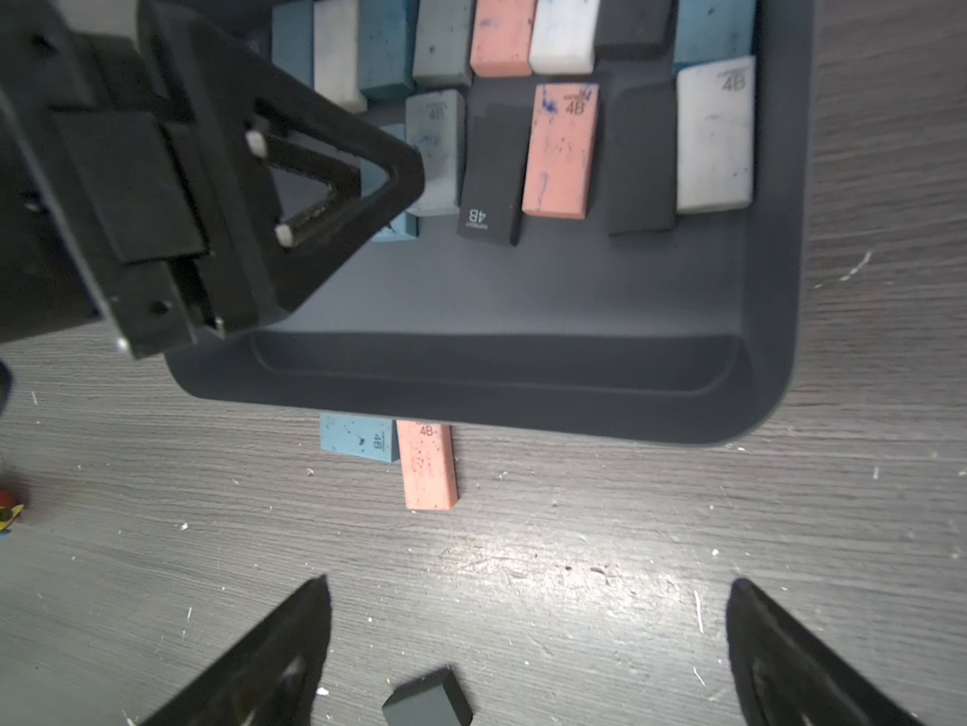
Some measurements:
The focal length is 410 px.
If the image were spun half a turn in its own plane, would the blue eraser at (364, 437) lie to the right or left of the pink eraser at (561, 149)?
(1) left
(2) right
(2) right
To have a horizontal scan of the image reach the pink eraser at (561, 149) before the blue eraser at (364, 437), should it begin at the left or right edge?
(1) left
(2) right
(2) right
